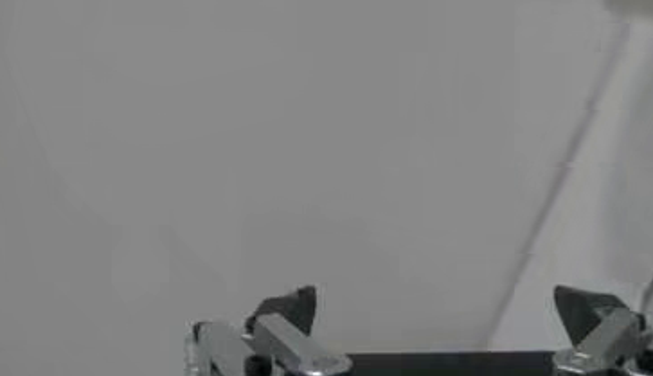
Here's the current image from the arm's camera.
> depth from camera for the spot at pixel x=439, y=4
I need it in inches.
25.4 in.
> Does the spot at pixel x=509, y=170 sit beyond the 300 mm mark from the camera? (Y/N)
Y.
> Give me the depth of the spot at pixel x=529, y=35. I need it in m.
0.645 m.
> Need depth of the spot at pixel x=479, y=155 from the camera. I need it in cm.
68.7 cm.
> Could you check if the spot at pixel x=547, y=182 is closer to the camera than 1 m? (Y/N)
Y.
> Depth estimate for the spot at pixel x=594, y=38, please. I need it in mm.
638 mm.
